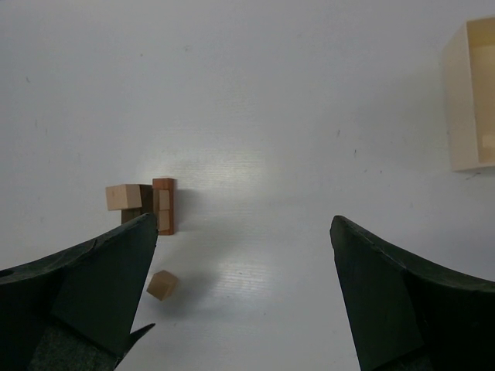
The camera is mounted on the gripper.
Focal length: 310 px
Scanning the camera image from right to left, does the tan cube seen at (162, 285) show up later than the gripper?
Yes.
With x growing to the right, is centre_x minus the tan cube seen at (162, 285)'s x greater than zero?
Yes.
